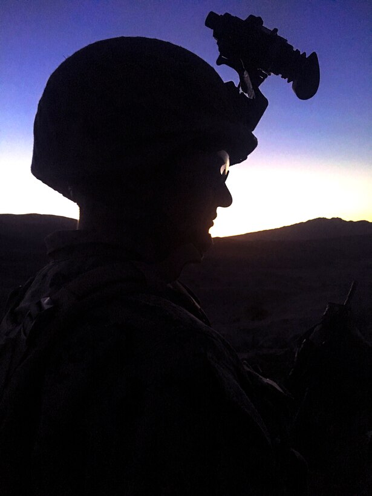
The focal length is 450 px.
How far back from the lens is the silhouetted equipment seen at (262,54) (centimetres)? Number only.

55.0

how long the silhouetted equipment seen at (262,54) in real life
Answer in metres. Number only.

0.160

